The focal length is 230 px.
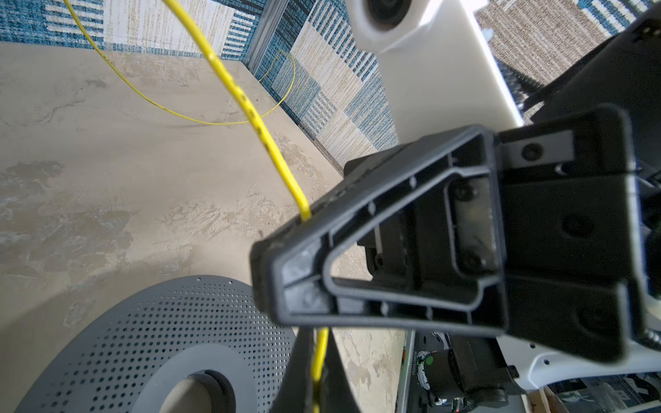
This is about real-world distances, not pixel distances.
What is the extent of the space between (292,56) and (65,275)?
634 mm

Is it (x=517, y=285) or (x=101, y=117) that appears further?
(x=101, y=117)

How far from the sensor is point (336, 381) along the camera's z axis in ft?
0.211

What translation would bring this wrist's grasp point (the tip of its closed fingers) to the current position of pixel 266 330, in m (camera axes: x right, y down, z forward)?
(-0.050, 0.071, 0.137)

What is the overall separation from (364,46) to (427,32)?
0.026 m

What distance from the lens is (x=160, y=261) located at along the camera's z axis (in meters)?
0.269

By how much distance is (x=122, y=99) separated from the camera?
1.155 feet

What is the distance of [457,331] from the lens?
0.230 ft

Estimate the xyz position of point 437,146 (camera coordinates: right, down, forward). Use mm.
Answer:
(38, -16, 73)

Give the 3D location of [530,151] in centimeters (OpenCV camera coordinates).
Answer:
(7.3, -1.5, 7.9)

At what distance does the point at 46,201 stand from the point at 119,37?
13.22 inches

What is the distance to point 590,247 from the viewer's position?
0.217 feet

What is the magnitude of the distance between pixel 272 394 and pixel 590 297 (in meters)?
0.231

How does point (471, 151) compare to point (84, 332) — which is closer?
point (471, 151)

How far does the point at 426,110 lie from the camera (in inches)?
4.02

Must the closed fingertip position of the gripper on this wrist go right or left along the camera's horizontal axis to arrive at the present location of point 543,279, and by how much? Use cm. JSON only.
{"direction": "right", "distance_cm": 6.9}

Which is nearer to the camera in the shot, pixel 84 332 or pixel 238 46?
pixel 84 332

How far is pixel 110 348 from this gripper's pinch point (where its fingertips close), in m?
0.166

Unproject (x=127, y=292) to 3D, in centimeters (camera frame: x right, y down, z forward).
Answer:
(-19.3, 8.8, 23.6)

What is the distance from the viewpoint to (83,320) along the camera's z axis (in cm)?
20.7

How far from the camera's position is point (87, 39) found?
1.237 ft

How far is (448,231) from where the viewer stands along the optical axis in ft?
0.252

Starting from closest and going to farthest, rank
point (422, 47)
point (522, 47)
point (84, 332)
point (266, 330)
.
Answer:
point (422, 47), point (84, 332), point (266, 330), point (522, 47)

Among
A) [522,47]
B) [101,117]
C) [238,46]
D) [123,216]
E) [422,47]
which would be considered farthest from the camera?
[238,46]

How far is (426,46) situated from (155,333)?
24.5 cm

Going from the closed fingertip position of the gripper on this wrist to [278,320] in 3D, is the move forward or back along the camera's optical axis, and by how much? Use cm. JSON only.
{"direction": "back", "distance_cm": 4.4}

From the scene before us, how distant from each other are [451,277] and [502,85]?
0.224 ft
